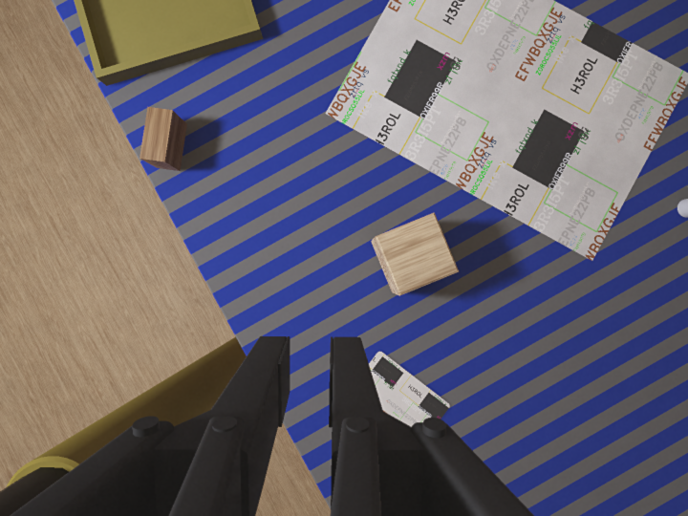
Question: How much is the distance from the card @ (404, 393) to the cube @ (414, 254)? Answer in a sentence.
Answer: The distance from the card @ (404, 393) to the cube @ (414, 254) is 141 mm.

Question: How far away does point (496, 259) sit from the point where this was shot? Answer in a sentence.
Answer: Seen from the camera, point (496, 259) lies at a depth of 374 mm.

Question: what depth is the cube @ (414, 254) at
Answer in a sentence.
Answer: From the viewpoint of this photo, the cube @ (414, 254) is 320 mm away.

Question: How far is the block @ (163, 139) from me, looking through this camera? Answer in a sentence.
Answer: From the viewpoint of this photo, the block @ (163, 139) is 345 mm away.

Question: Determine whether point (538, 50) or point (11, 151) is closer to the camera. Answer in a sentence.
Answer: In the comparison between point (538, 50) and point (11, 151), the closer to the camera is point (538, 50).

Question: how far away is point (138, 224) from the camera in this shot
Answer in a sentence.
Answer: The distance from the camera to point (138, 224) is 1321 mm.

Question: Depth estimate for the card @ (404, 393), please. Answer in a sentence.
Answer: The depth of the card @ (404, 393) is 368 mm.

